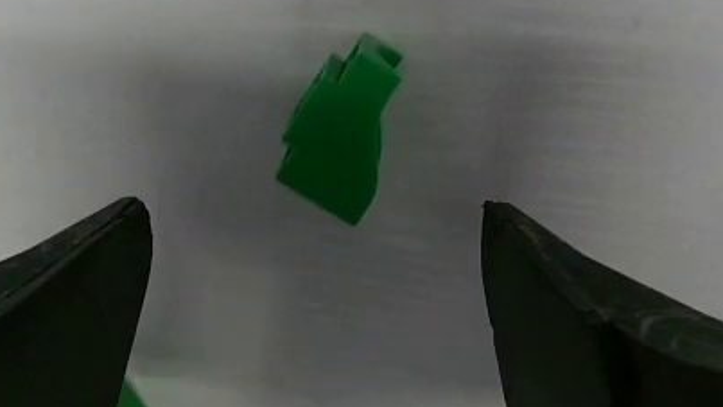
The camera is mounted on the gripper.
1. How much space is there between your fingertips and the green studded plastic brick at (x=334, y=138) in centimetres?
2.2 cm.
